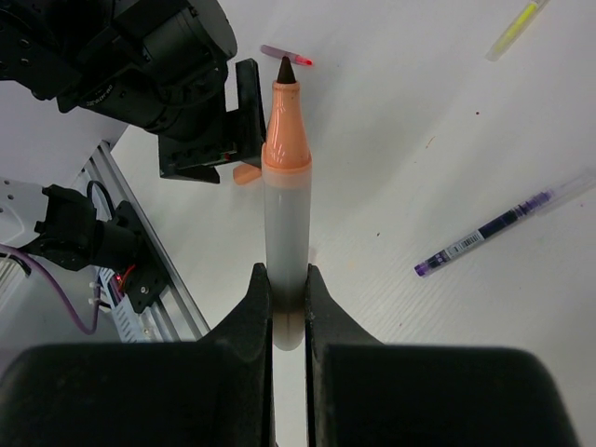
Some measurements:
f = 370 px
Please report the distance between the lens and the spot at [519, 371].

About 34mm.

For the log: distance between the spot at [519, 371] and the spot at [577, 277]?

About 274mm.

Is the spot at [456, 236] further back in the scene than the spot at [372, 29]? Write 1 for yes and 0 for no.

0

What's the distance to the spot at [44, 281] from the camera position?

About 677mm.

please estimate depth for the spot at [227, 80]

About 541mm.

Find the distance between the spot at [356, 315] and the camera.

About 326mm.

